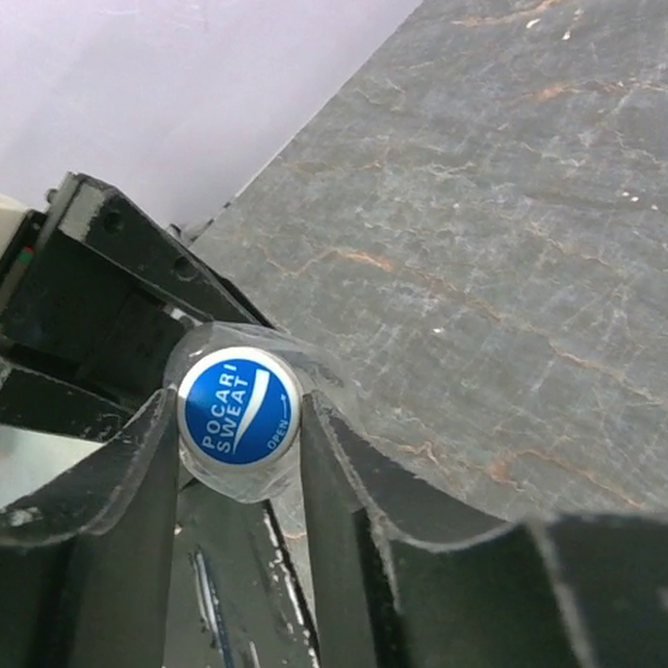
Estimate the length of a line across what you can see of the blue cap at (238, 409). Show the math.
Physical size: about 2.6 cm
Endpoints: (235, 466), (242, 348)
Apparent size = sqrt((242 - 235)^2 + (466 - 348)^2) = 118 px
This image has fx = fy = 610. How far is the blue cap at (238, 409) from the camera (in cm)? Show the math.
Distance = focal length * physical size / apparent size = 610 * 2.6 / 118 = 13.4 cm
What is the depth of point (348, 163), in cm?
57.4
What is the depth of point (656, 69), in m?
0.378
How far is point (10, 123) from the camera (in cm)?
67.5
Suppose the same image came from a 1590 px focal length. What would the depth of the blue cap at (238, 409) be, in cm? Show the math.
Distance = focal length * physical size / apparent size = 1590 * 2.6 / 118 = 35.0 cm
